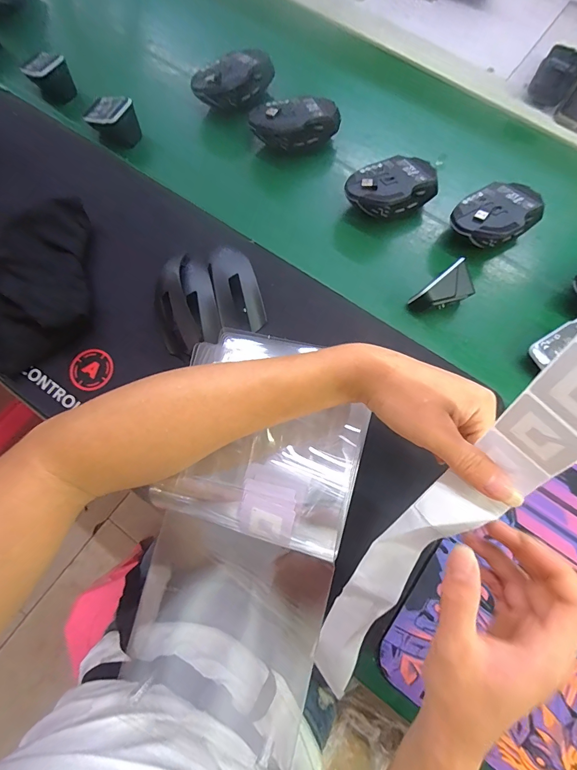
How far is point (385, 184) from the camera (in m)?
0.435
